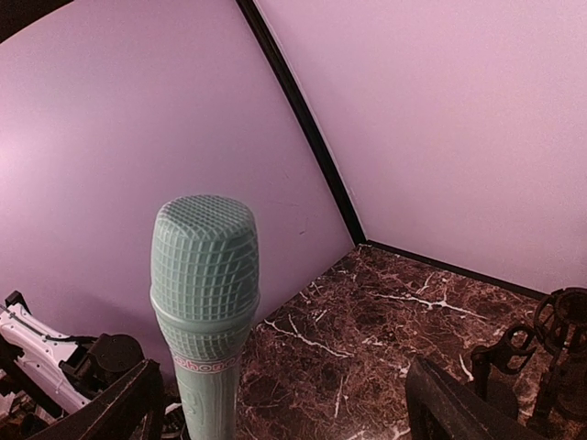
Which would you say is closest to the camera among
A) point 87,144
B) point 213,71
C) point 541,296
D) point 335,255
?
point 541,296

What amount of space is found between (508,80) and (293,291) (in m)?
0.73

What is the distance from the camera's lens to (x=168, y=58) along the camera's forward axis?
0.63 metres

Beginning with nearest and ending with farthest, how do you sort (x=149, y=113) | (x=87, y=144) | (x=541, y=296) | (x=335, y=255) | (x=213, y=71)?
(x=541, y=296) → (x=87, y=144) → (x=149, y=113) → (x=213, y=71) → (x=335, y=255)

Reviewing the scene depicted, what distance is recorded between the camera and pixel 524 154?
367 mm

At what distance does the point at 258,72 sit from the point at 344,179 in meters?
0.36

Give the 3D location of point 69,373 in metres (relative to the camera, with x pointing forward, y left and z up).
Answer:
(0.323, 0.294, -0.208)

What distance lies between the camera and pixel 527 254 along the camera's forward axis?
1.448 feet

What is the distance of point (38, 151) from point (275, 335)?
69.1 centimetres

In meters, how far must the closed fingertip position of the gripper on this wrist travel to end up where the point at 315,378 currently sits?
0.52

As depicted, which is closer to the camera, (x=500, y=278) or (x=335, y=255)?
(x=500, y=278)

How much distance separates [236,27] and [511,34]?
636 mm

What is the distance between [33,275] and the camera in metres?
0.56

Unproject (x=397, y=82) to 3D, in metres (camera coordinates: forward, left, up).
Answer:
(0.502, -0.202, 0.248)

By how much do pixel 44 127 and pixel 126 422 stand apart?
71.7cm

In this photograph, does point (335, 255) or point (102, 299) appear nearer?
point (102, 299)

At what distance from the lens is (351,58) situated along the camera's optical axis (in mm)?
557

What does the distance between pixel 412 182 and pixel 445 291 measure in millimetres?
237

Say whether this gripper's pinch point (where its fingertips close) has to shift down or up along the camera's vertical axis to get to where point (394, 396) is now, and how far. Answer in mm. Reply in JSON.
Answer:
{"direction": "down", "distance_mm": 231}

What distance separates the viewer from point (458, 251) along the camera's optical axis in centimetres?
60.5

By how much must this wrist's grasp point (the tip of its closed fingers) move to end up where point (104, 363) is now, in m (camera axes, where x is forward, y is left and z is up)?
(0.198, 0.206, -0.111)

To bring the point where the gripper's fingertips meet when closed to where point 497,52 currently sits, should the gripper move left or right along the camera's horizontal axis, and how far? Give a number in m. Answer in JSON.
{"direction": "right", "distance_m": 0.288}

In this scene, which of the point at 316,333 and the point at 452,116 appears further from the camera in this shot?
the point at 316,333

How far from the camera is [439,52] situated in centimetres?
39.5

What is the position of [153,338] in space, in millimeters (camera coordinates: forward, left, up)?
(708, 331, -297)

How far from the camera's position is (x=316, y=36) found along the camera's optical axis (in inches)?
23.27

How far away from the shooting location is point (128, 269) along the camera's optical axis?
2.174ft
